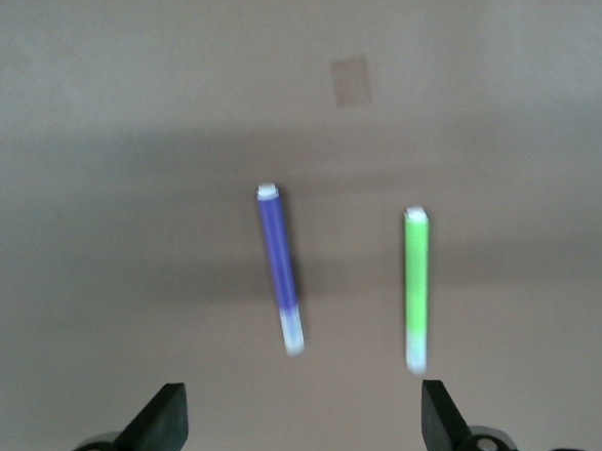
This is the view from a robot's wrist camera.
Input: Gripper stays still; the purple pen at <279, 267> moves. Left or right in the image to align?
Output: right
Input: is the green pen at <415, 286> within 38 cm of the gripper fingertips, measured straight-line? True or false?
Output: true
